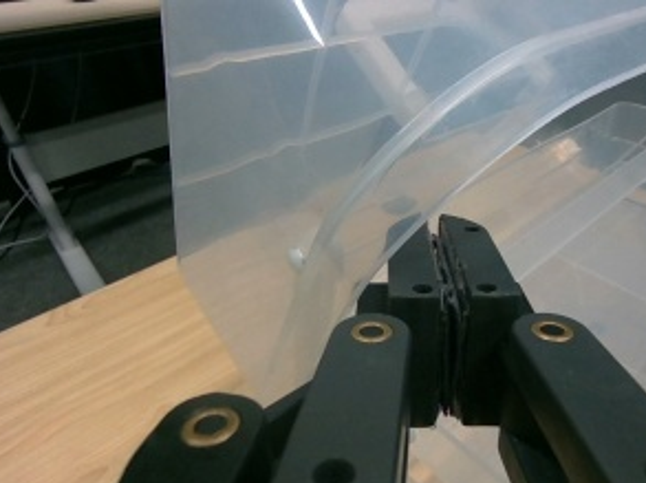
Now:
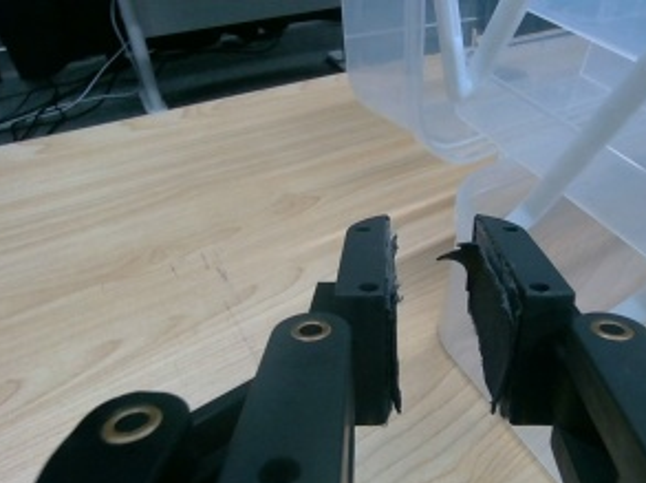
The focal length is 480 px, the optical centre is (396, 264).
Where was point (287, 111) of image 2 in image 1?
[165, 295]
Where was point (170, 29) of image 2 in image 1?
[74, 169]
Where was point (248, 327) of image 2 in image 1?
out of view
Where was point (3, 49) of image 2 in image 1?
out of view
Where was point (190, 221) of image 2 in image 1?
[47, 472]
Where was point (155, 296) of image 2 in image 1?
out of view
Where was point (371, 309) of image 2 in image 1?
on the gripper
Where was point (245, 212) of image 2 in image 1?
[114, 443]
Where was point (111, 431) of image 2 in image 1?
on the gripper
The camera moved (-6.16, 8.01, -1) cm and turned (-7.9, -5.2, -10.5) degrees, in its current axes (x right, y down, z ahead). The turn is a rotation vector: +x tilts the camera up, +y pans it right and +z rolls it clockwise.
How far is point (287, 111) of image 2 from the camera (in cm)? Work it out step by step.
Match in image 1: (165, 295)
Lens distortion: small
With the camera's turn undone = (165, 295) rotated by (7.9, 5.2, 10.5) degrees = (219, 192)
Shift in y = 192 - 111 = 81 px
Pixels from centre = 192 - 264 = -72 px
Depth = (focal length × move down - pixels from centre × move ahead) / shift = (480 × 8.01 - (-72) × (-1)) / 81 = (3844.8 - 72) / 81 = 3772.8 / 81 = 46.6 cm
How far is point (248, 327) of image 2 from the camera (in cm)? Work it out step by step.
Match in image 1: out of view, so can't triangulate
Depth ≈ 28.9 cm
